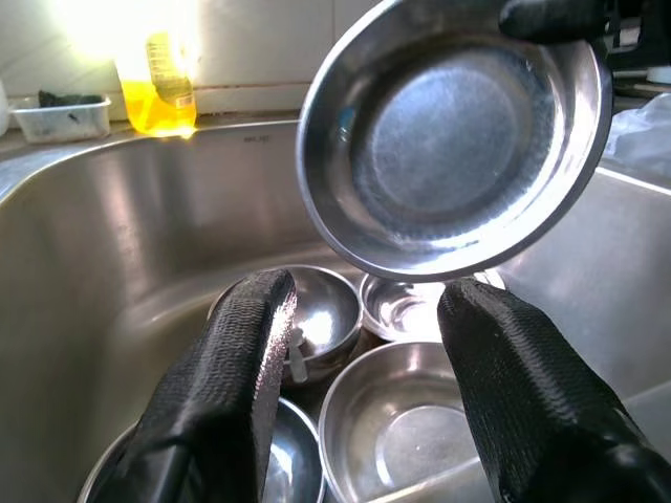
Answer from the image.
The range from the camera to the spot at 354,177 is 0.29 meters.
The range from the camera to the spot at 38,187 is 0.34 meters.
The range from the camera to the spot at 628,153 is 0.35 meters.
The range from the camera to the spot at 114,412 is 0.36 meters.
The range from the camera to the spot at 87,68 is 0.48 meters.
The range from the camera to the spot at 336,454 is 0.32 meters.
